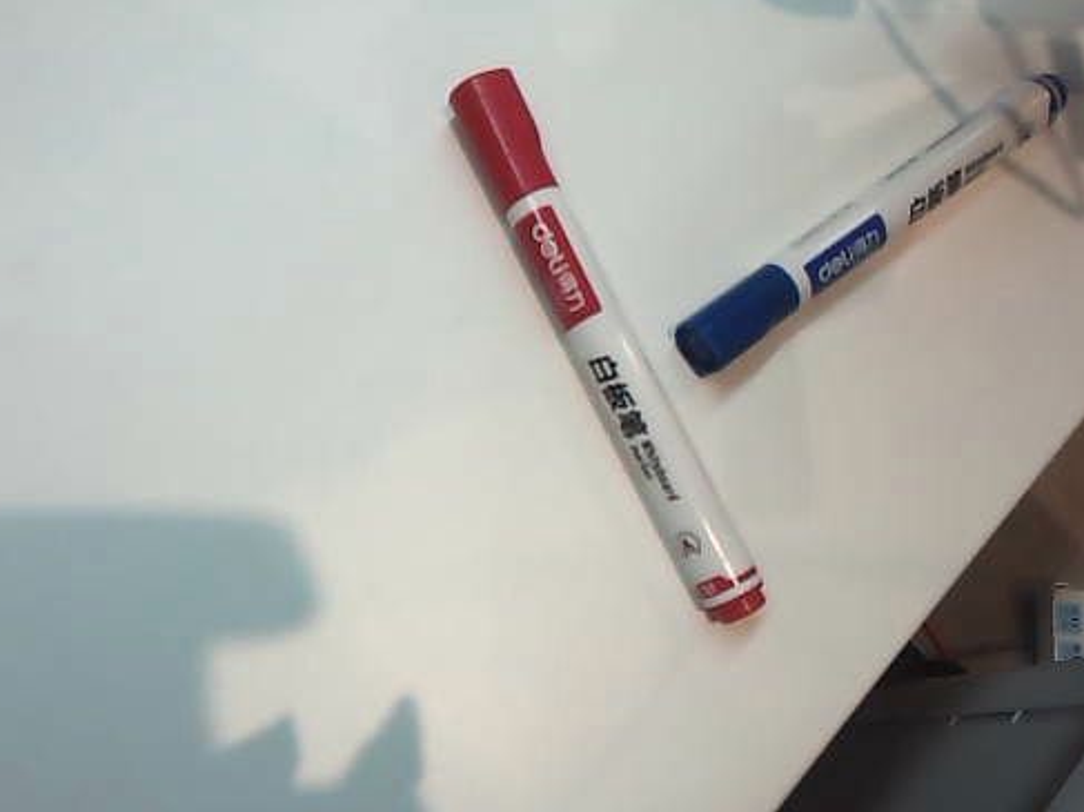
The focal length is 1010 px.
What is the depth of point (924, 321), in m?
0.282
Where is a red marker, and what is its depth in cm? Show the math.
Location: (606, 345)
Edge pixels: (472, 77), (739, 620)
Size in pixels = √((739 - 472)² + (620 - 77)²) = 605 px
Real size ≈ 14.3 cm
Distance from the camera = focal length × real size / size in pixels = 1010 × 14.3 / 605 = 23.9 cm
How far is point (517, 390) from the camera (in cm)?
24.4
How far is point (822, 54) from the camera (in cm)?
28.7
